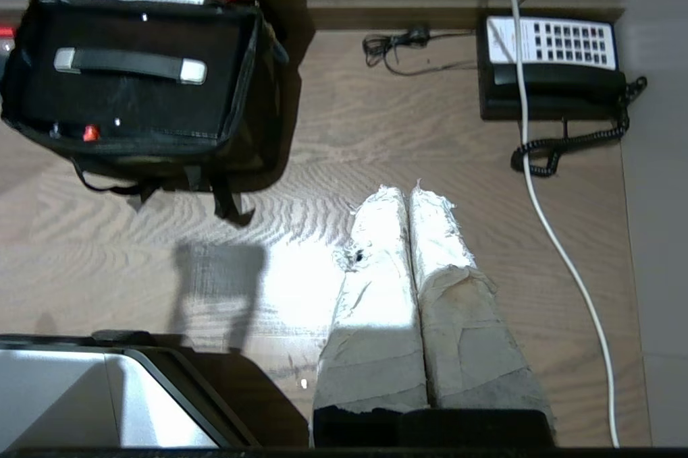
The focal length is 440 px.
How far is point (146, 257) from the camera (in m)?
0.671
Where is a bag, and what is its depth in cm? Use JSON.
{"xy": [139, 83], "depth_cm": 55.8}
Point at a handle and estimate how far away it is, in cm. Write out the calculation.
Location: (76, 60)
Opposite edges: (54, 57), (206, 72)
Span in the image = sqrt((206 - 54)^2 + (72 - 57)^2) = 153 px
Physical span: about 20.1 cm
Distance = focal length * physical span / span in the image = 440 * 20.1 / 153 = 57.8 cm
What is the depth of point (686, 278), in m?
0.544
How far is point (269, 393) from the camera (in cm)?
63.4
